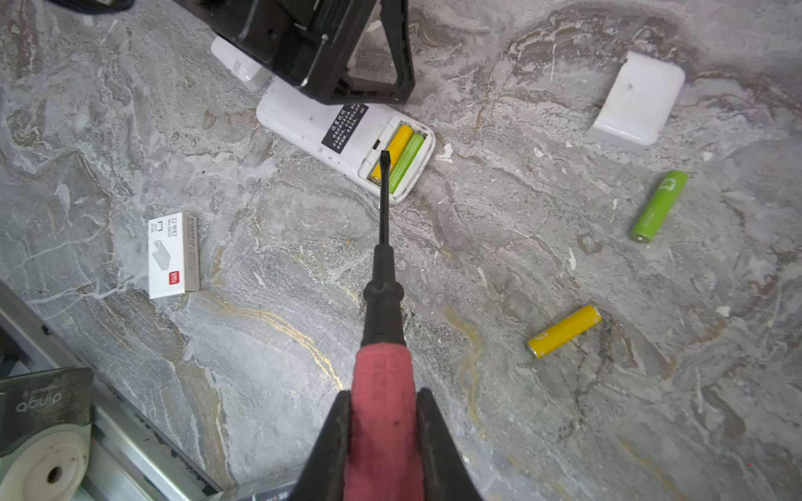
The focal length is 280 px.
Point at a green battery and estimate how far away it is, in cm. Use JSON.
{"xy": [659, 206], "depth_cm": 16.2}
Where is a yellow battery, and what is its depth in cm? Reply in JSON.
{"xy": [564, 330], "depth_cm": 16.1}
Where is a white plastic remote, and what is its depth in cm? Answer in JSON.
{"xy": [312, 125], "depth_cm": 20.2}
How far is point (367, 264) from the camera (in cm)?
19.6
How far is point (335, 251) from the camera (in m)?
0.20
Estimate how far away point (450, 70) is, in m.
0.21
